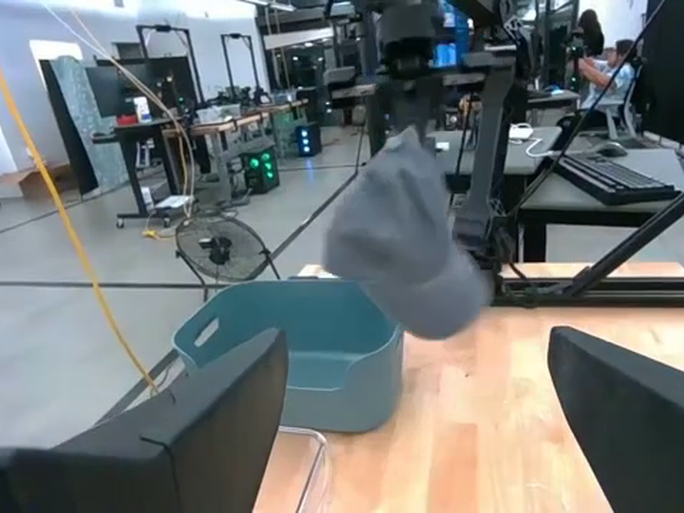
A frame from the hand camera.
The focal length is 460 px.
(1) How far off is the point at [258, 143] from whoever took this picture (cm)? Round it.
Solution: about 554 cm
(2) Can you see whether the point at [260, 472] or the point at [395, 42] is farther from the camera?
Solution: the point at [395, 42]
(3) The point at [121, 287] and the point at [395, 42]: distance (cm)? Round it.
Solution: about 329 cm
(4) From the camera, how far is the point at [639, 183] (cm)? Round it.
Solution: about 98 cm
